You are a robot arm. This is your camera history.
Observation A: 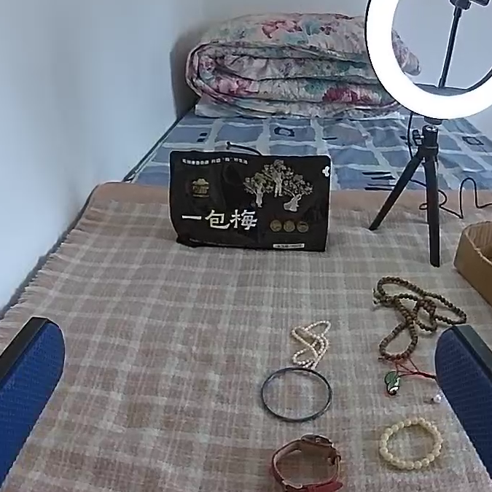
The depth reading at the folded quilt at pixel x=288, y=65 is 1.372 m.
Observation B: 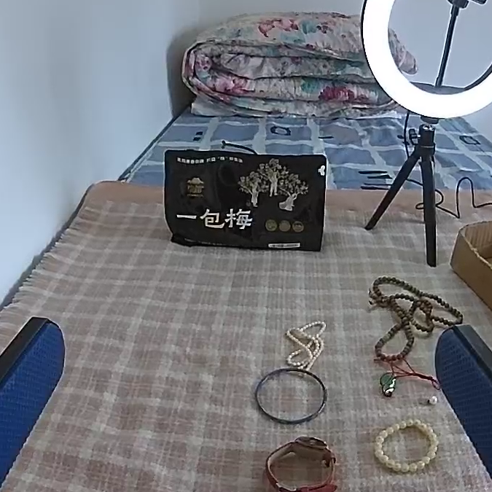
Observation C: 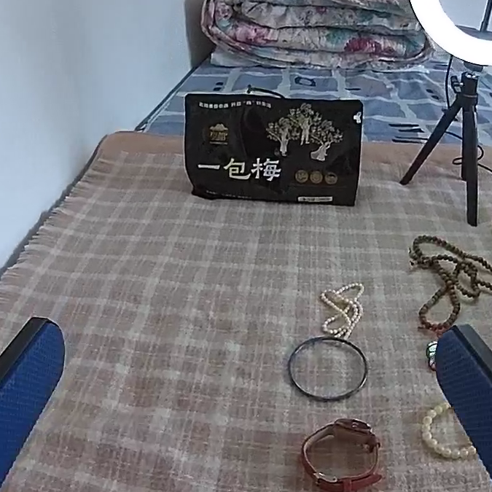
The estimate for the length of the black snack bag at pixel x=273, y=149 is 0.237 m.
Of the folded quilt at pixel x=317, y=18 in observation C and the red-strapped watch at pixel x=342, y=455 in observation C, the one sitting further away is the folded quilt.
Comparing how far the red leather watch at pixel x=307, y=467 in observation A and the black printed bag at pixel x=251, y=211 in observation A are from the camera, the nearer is the red leather watch.
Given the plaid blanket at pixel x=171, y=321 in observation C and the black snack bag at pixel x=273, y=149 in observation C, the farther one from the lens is the black snack bag.
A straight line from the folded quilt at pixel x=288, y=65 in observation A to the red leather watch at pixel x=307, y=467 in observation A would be 1.221 m long.
